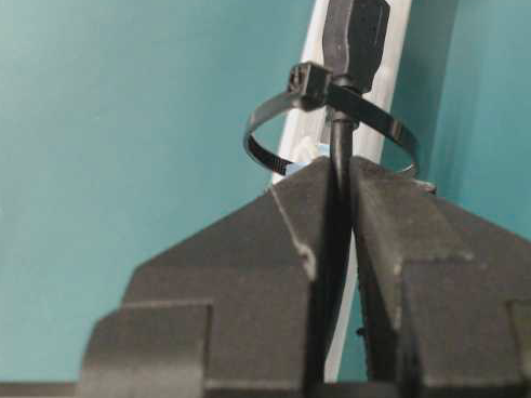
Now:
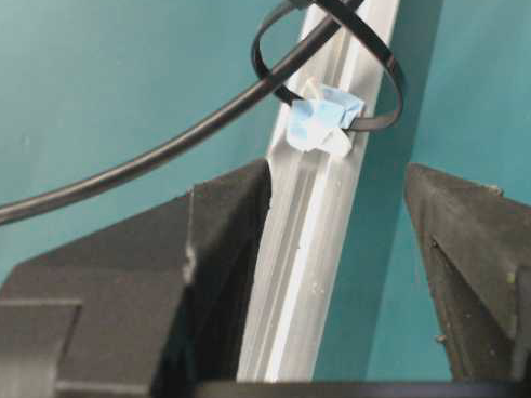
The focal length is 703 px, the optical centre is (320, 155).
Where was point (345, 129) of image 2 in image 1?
moved
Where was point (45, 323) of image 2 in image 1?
on the gripper
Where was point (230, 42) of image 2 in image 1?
[225, 85]
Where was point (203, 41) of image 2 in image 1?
[197, 86]
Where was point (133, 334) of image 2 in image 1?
on the gripper
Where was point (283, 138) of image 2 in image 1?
hidden
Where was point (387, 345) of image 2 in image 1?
out of view
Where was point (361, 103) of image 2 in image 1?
moved
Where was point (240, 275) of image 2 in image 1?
on the gripper
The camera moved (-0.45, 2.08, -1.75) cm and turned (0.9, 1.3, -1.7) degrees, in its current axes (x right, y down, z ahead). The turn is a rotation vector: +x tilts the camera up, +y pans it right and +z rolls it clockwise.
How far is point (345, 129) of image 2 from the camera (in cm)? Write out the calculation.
Match in image 1: it moved, so can't triangulate
Depth ≈ 22.1 cm
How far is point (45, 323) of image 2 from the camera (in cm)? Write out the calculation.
Match in image 1: it moves with the camera, so can't triangulate
Depth ≈ 8.0 cm
